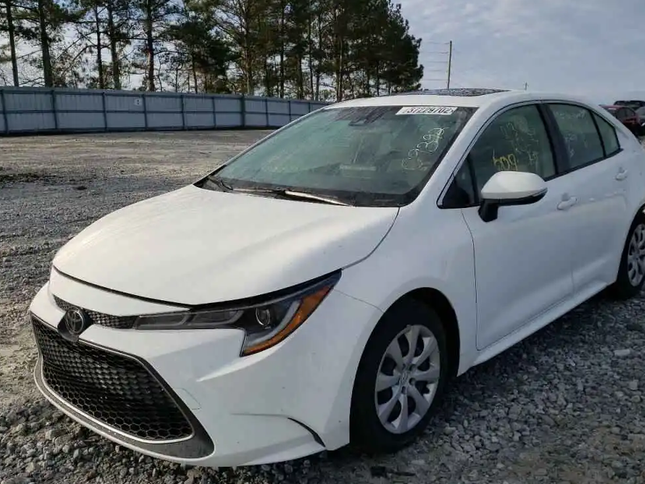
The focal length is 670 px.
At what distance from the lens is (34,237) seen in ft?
24.4

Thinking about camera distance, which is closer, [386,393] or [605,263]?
[386,393]

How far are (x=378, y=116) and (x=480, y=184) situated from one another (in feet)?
2.79

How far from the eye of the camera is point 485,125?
3.62 metres

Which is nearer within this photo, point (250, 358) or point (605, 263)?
point (250, 358)

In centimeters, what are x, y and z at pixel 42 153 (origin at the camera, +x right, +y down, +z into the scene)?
(-775, -244, 1892)

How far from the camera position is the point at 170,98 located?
35172 mm

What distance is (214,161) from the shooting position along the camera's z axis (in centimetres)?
1715

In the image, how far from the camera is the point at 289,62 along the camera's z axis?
45720 millimetres

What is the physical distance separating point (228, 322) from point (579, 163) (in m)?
2.84

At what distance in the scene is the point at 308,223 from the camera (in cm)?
297

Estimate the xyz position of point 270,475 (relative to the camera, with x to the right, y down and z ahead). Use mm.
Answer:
(-222, 1001, 2869)

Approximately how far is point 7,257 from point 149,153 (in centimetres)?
1346

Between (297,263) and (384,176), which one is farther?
(384,176)

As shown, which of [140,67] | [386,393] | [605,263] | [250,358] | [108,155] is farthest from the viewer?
[140,67]

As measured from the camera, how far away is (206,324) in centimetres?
249

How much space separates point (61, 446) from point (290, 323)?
1393 millimetres

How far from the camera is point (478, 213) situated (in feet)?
10.9

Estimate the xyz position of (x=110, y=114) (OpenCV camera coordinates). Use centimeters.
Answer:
(-1005, -606, 3247)

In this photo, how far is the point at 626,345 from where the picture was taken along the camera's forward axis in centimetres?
425

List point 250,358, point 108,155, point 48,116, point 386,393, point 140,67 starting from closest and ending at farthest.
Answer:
point 250,358 → point 386,393 → point 108,155 → point 48,116 → point 140,67

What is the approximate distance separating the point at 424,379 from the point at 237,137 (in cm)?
2811

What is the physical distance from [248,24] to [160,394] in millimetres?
39138
